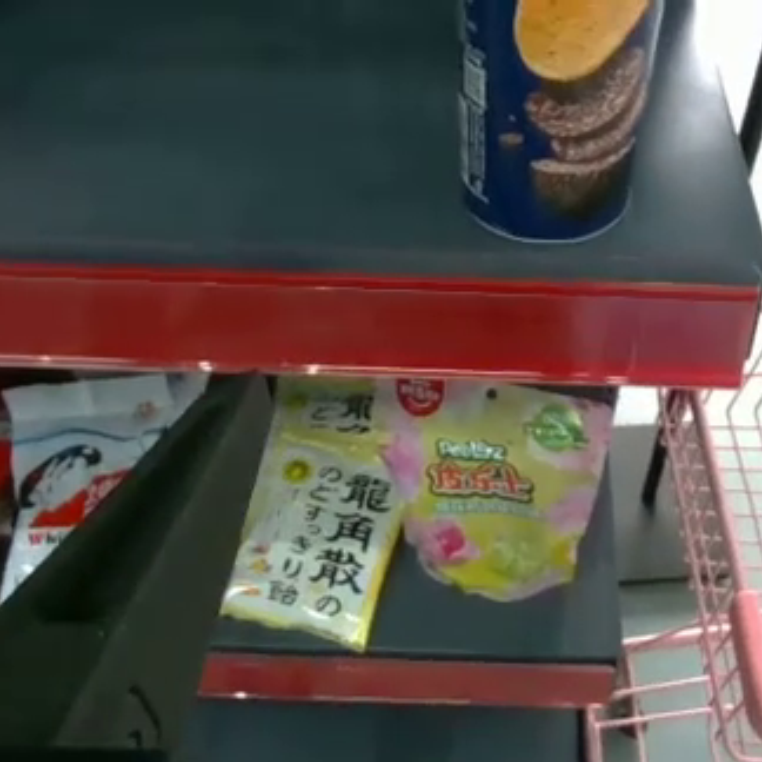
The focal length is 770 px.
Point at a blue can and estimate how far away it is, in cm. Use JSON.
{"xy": [558, 55], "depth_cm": 22.2}
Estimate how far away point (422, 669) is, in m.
0.626
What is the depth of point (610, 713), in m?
1.003
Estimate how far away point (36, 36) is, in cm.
38.5
